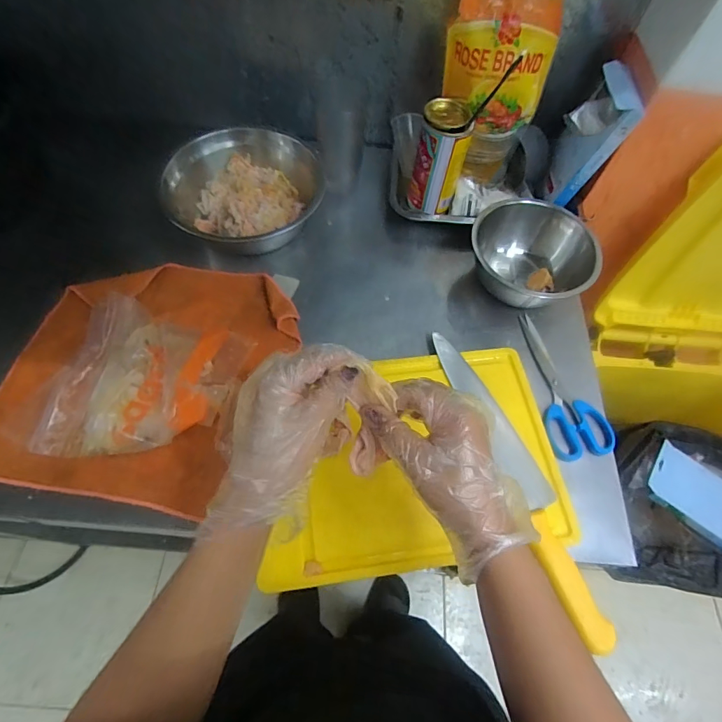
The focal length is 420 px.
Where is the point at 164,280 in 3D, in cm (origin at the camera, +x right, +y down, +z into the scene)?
(-27.6, -11.2, 58.4)

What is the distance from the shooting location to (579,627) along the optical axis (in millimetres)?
392

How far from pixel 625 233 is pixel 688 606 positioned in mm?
1072

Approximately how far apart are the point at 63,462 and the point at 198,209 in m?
0.398

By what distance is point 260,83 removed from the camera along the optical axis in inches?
26.01

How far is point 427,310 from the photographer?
0.591 m

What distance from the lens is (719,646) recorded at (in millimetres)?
1114

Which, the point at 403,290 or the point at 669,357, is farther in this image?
the point at 669,357

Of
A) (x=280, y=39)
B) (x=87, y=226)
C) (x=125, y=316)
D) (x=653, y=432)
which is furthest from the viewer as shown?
(x=653, y=432)

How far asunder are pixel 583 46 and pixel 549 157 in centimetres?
14.3

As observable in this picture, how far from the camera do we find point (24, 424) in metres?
0.480

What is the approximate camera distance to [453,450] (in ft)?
0.947

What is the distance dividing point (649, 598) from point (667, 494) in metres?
0.621

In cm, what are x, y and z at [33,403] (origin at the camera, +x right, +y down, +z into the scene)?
(-38.2, 4.9, 48.8)

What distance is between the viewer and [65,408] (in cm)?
46.4

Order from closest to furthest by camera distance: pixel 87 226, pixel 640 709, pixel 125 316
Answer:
pixel 125 316 → pixel 87 226 → pixel 640 709

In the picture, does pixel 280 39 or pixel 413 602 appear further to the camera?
pixel 413 602

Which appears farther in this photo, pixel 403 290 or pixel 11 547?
pixel 11 547

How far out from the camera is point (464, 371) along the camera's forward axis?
0.536 meters

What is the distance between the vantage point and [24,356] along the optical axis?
1.689 feet

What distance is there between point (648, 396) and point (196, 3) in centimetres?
118.9

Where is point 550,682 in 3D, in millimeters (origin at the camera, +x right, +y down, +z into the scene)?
(121, 204, 265)

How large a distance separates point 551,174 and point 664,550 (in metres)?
0.641
